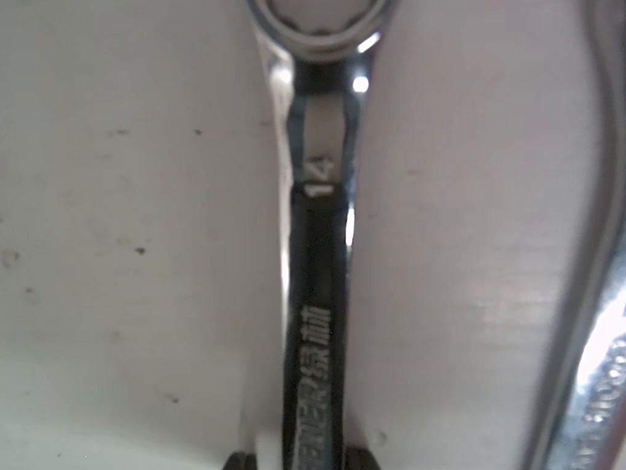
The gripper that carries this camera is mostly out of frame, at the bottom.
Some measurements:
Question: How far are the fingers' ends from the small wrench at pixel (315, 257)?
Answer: 53 mm

